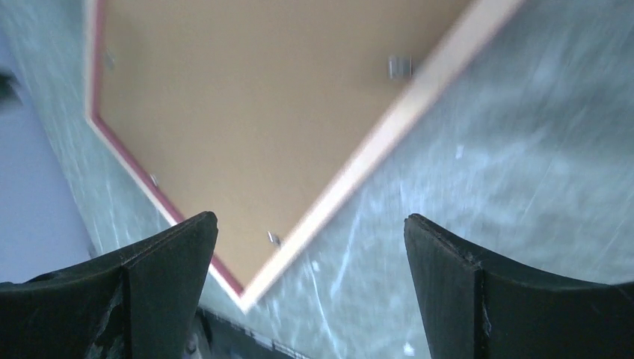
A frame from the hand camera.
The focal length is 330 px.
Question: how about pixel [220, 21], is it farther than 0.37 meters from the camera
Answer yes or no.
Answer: No

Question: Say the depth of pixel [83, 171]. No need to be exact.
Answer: Depth: 0.56 meters.

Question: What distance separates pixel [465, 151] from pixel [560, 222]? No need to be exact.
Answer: Around 0.06 meters.

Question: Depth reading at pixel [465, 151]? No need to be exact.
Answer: It's 0.19 meters away.

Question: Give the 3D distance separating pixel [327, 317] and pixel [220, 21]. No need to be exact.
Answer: roughly 0.29 meters

